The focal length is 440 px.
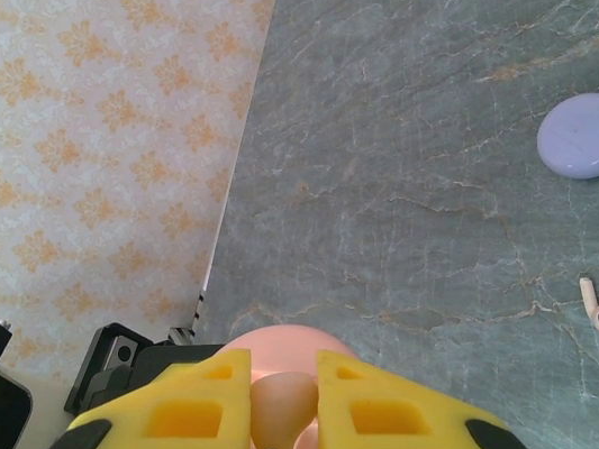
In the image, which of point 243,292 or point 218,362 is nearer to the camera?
point 218,362

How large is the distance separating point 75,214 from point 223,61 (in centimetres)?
31.5

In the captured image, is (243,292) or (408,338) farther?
(243,292)

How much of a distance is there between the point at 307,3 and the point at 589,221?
42.0cm

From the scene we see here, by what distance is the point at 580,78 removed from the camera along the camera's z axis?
0.894ft

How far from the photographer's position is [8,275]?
1.899 feet

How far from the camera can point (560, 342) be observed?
26.5 centimetres

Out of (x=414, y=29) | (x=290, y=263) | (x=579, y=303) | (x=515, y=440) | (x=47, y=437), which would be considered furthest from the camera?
(x=290, y=263)

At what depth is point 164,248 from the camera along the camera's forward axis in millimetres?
692

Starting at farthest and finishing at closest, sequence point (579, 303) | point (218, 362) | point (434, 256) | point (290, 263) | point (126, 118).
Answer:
point (126, 118) > point (290, 263) > point (434, 256) > point (579, 303) > point (218, 362)

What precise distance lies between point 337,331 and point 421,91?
0.229 metres

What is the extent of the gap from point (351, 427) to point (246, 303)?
500 mm

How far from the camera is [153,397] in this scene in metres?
0.070

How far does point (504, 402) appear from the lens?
11.28 inches

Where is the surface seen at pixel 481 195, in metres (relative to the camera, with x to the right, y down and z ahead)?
(0.130, -0.021, 0.316)

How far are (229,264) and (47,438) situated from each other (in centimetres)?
45.7

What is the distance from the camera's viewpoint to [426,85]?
36.9cm

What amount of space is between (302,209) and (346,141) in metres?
0.091

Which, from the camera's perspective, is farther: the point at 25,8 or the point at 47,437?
the point at 25,8

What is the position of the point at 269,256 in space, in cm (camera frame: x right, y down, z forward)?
(-3.7, 3.8, 52.7)

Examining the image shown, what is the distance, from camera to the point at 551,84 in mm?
286

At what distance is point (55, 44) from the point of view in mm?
538

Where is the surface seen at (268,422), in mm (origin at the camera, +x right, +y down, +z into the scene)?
(-7, 41, 91)
